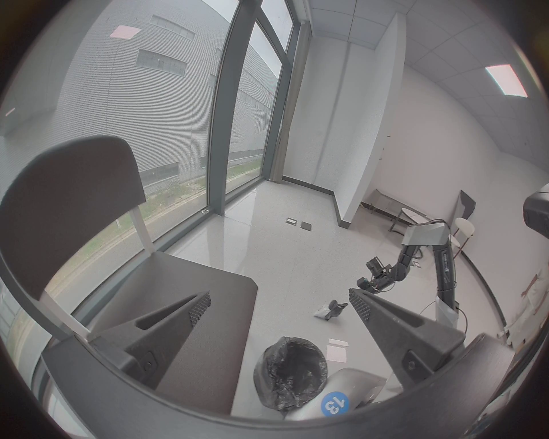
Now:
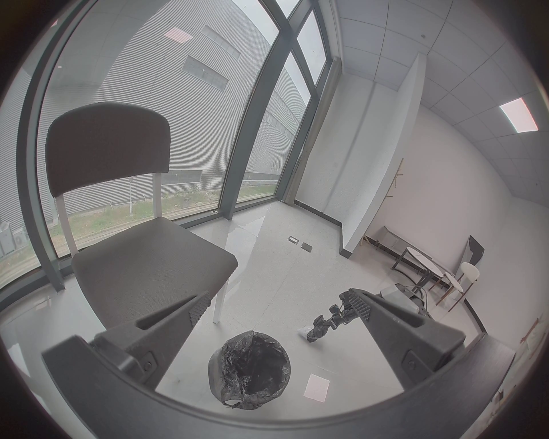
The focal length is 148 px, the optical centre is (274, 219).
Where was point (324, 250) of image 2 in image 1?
[322, 225]
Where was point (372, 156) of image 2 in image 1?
[356, 120]
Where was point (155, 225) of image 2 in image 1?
[152, 268]
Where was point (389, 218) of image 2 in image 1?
[380, 180]
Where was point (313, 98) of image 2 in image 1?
[285, 67]
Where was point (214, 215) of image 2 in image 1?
[205, 215]
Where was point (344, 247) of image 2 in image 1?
[342, 218]
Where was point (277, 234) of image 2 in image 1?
[274, 219]
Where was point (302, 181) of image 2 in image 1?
[287, 156]
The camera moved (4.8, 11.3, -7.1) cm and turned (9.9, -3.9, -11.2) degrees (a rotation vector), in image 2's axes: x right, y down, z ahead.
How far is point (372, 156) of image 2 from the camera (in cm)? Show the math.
Match in image 1: (356, 120)
Lens distortion: too large to triangulate
Depth by eye ≈ 224.1 cm
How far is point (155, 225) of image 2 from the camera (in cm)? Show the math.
Match in image 1: (152, 268)
Lens distortion: too large to triangulate
Depth by eye ≈ 43.2 cm
